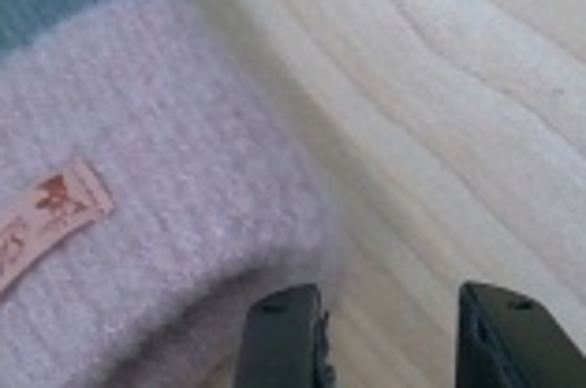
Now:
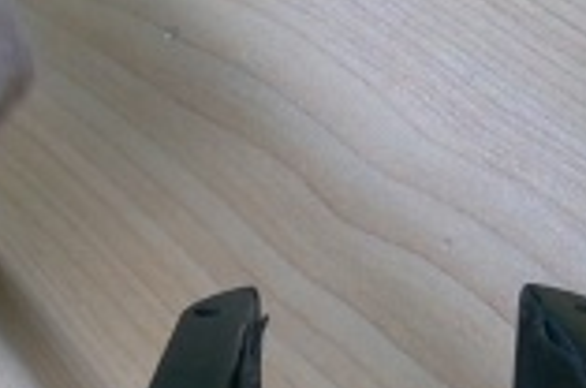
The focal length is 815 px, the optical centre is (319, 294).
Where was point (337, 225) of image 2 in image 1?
[425, 55]
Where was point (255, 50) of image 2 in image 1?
out of view
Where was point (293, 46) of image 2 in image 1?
out of view
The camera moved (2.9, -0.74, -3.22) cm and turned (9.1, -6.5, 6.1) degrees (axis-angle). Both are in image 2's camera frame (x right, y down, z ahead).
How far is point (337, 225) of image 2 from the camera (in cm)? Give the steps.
Match in image 1: (425, 55)
Lens distortion: small
Without the rotation = (425, 55) rotated by (-9.1, 6.5, -6.1) degrees = (496, 173)
Parallax in x = 496 - 337 = 159 px
Pixels from centre = 496 - 319 = 177 px
Depth = (focal length · move right - pixels from centre · move ahead) / parallax = (815 · 2.9 - 177 · (-3.22)) / 159 = (2363.5 - (-569.94)) / 159 = 2933.44 / 159 = 18.4 cm
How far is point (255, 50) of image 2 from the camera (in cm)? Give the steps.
Match in image 1: out of view, so can't triangulate
Depth by eye ≈ 20.4 cm
